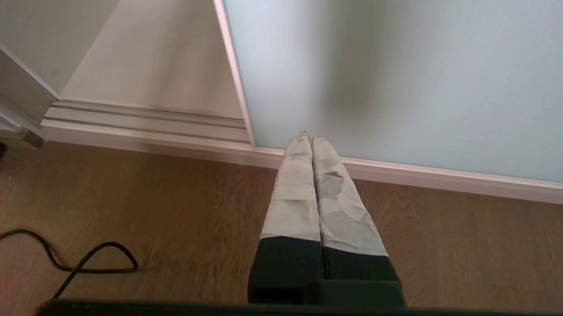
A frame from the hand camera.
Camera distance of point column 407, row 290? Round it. 24 in
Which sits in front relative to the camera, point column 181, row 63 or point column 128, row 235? Point column 128, row 235
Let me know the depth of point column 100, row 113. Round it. 29 in
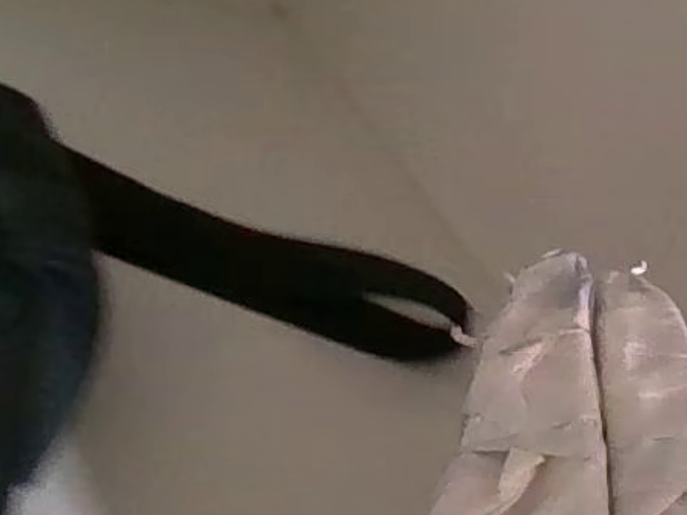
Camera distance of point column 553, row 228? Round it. 20 in
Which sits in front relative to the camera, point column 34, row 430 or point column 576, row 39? Point column 34, row 430
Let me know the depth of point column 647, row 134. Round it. 18 in
